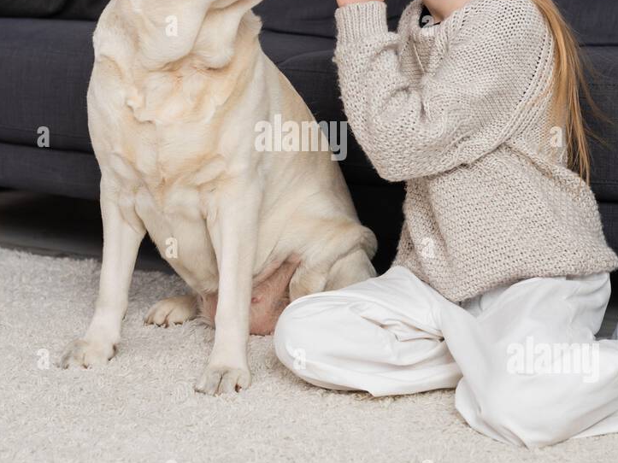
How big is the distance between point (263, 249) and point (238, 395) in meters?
0.33

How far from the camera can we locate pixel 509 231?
181 cm

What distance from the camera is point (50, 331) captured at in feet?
7.11

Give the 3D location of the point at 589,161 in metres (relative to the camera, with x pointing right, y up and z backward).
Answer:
(0.50, 0.13, -2.10)

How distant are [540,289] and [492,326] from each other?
0.31ft

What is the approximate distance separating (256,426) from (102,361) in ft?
1.29

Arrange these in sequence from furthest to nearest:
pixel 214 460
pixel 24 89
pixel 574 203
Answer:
pixel 24 89, pixel 574 203, pixel 214 460

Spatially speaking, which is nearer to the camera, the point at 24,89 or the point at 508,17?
the point at 508,17

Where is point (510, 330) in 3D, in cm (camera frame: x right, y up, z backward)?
(29, -14, -172)

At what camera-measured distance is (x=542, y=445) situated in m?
1.64

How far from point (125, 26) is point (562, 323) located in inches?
33.2

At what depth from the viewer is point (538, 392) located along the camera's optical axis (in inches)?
63.9

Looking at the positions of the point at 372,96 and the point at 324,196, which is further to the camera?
the point at 324,196

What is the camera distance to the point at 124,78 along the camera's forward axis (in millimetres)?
1913

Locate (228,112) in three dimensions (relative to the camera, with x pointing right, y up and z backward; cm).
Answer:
(-13, 20, -192)

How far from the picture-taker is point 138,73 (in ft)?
6.25

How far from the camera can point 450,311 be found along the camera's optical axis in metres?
1.81

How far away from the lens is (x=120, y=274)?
204 centimetres

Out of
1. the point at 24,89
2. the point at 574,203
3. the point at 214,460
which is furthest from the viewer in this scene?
the point at 24,89

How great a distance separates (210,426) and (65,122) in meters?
1.10

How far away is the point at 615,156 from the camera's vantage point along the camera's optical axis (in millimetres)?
2109

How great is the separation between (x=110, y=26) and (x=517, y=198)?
0.73m

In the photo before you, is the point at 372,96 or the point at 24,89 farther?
the point at 24,89
